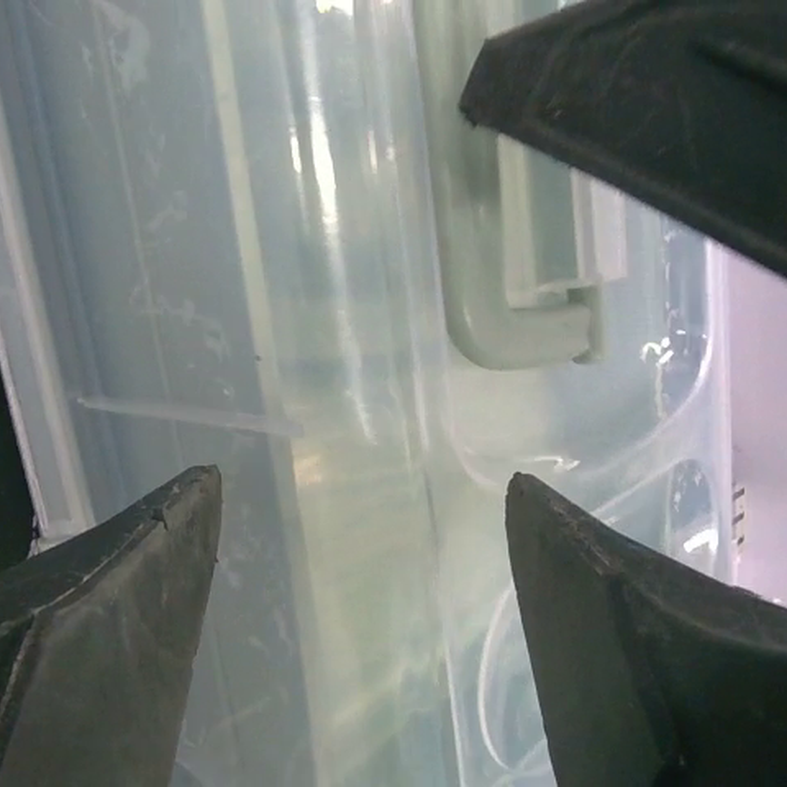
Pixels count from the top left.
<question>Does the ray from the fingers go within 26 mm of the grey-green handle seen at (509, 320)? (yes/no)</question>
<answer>no</answer>
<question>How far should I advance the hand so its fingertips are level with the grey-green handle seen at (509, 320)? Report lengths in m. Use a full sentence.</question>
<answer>Counting only the direction the gripper points, the grey-green handle seen at (509, 320) is ahead of the jaw tips by 0.038 m.</answer>
